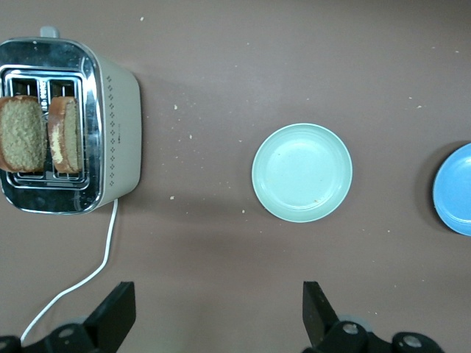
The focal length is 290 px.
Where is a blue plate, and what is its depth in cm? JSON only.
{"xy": [452, 187], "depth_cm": 57.8}
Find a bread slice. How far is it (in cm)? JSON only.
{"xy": [23, 143], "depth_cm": 39.2}
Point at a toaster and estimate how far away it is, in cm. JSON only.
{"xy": [46, 66], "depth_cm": 38.4}
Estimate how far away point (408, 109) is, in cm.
56.5
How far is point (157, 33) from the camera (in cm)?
54.8
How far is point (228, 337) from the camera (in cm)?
64.6
